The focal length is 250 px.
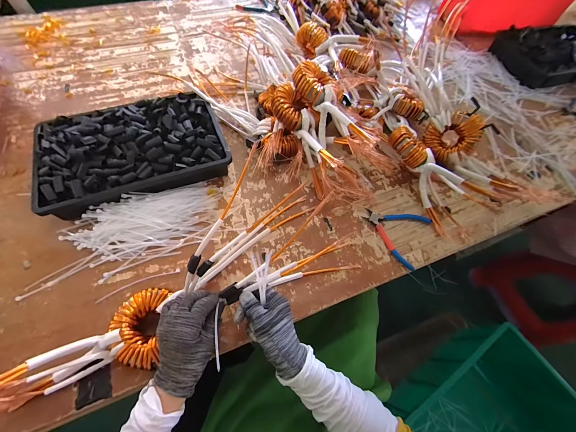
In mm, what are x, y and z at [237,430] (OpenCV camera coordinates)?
(-93, 393, 457)

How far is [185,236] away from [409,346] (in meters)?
0.962

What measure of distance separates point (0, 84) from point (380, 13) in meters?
1.159

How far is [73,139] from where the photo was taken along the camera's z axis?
485 mm

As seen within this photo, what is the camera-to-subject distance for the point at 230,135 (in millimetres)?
643

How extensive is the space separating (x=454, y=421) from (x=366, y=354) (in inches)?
24.05

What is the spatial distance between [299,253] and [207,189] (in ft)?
0.802

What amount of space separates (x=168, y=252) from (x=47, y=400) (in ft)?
0.862

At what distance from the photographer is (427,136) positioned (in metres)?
0.622

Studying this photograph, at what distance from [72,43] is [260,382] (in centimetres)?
110.3

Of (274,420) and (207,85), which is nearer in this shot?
(274,420)

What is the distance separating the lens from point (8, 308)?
42.3 cm

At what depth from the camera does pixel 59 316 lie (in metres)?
0.424

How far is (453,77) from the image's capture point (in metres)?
0.786

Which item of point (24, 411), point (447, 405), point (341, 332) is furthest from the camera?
point (447, 405)

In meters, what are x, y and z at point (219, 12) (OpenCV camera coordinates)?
(-0.248, -0.740, 0.908)

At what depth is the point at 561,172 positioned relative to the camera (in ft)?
2.067

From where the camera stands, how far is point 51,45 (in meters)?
0.761

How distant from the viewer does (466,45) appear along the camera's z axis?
896mm

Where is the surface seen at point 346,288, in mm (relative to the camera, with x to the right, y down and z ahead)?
(112, 138, 476)

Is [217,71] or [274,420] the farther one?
[217,71]

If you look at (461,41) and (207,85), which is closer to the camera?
(207,85)

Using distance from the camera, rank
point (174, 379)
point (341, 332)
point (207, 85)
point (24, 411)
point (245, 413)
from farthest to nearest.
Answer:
1. point (207, 85)
2. point (341, 332)
3. point (245, 413)
4. point (24, 411)
5. point (174, 379)
